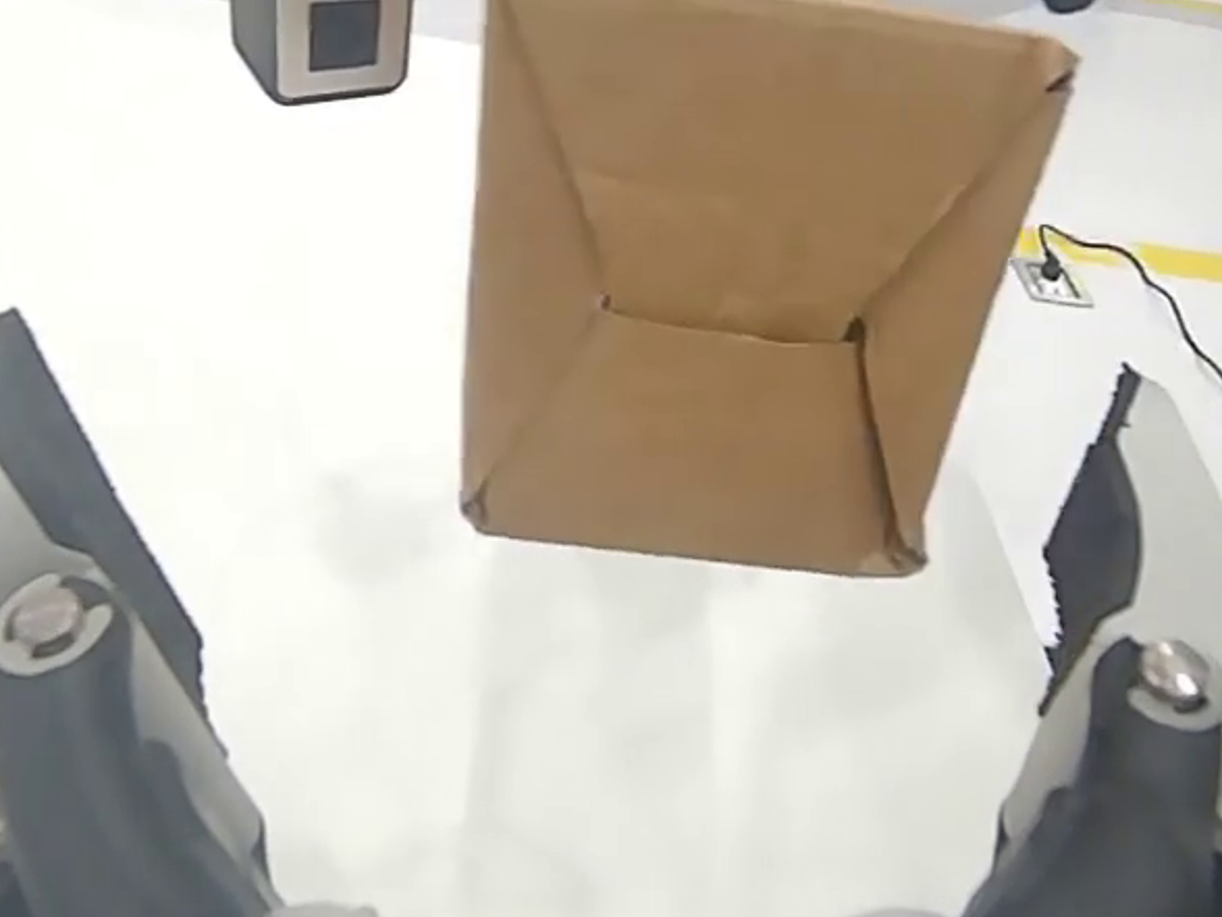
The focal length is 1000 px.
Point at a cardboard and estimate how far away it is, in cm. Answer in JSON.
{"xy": [753, 190], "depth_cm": 13.5}
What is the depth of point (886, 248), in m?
0.140
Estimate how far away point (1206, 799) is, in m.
0.074
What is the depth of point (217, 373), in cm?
43.4
